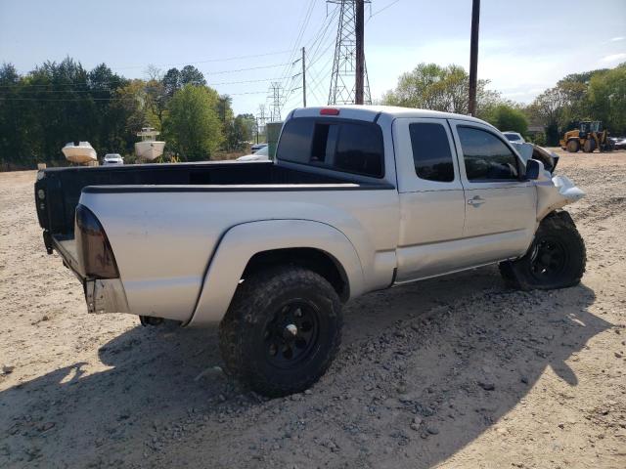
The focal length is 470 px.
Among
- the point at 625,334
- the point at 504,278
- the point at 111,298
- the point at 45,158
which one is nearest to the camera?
the point at 111,298

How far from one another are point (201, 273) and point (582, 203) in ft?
33.7

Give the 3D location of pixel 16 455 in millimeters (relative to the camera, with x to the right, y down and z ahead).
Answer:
(-1706, 1273, 2697)

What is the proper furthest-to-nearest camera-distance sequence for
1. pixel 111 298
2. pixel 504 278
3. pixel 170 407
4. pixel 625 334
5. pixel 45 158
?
pixel 45 158 → pixel 504 278 → pixel 625 334 → pixel 170 407 → pixel 111 298

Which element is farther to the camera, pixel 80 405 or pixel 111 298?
pixel 80 405

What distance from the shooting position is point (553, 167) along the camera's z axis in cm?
573

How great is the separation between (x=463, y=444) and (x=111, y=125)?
7073 centimetres

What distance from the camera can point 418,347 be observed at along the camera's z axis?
3.93m

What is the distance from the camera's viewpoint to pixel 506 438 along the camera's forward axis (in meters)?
2.81

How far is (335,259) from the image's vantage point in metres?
3.36

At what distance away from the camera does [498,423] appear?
116 inches

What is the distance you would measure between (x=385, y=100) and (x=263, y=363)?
71.4 meters

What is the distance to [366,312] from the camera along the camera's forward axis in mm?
4773

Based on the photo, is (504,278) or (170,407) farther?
(504,278)

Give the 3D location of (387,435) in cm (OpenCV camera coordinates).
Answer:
(45, 121, 283)

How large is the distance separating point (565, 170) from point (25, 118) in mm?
63414

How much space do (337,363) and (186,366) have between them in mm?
1201

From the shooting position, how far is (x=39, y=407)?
10.4ft

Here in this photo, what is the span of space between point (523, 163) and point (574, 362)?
1.97 meters

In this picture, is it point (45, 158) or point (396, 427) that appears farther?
point (45, 158)

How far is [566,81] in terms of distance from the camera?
225ft

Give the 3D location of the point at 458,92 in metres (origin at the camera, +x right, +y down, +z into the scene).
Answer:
(18.31, -17.94, 59.19)

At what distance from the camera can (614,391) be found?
326 centimetres
